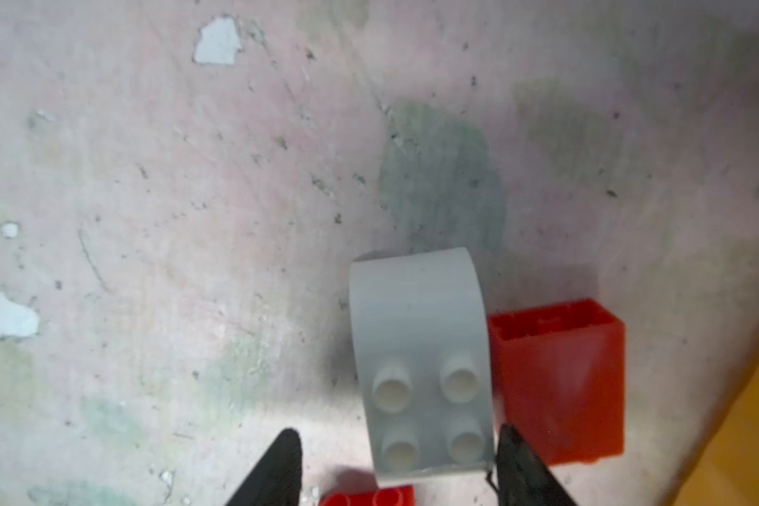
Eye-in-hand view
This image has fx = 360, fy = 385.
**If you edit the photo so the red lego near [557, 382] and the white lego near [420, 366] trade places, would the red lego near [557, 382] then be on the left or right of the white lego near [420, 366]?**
left

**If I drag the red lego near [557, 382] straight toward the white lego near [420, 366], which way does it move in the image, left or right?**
left

